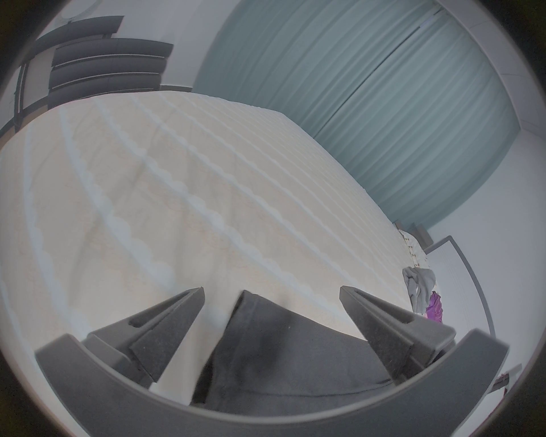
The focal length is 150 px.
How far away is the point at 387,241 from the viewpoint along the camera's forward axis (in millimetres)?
594

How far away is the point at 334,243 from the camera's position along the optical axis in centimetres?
27.7

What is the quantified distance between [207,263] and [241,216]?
0.247 ft

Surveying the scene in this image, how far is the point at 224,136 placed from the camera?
278 mm

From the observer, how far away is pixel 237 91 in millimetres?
1236

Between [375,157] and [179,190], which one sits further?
[375,157]

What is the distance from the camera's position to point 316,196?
353 mm

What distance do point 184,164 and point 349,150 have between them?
57.37 inches

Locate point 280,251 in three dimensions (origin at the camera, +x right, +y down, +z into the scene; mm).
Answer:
(10, 42, 188)

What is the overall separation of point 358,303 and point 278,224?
0.157 m

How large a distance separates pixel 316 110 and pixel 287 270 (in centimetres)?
146.2

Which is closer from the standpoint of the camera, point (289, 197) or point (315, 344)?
point (315, 344)

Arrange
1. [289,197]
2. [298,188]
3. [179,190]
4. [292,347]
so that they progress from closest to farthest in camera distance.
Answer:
[292,347]
[179,190]
[289,197]
[298,188]

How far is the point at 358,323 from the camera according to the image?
6.4 cm

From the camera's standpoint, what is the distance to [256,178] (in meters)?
0.251

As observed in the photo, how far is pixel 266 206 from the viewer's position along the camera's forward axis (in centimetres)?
22.3

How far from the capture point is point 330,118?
1.122 meters

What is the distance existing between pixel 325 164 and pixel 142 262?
0.743m

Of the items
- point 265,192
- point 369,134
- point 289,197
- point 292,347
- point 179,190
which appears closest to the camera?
point 292,347

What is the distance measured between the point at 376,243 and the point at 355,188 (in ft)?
1.492

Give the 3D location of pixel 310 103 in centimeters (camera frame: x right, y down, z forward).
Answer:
(34.3, -104.5, 110.7)

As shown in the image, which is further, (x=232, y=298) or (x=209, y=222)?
(x=209, y=222)

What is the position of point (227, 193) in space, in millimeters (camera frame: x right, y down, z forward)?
(-61, -33, 191)
